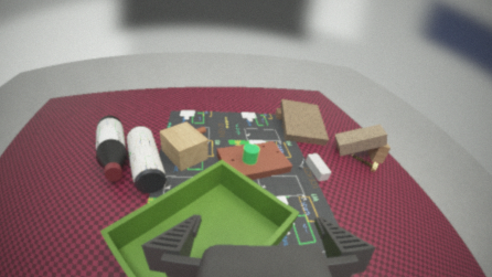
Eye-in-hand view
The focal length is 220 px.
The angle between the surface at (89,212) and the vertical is 90°.
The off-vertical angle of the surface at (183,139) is 90°.
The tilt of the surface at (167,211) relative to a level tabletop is 89°.
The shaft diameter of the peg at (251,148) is 2.8 cm.
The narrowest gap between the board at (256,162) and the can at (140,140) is 10.5 cm.
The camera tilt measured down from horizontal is 34°.
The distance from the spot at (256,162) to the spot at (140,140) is 21.3 cm.
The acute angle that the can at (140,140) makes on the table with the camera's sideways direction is 60°.
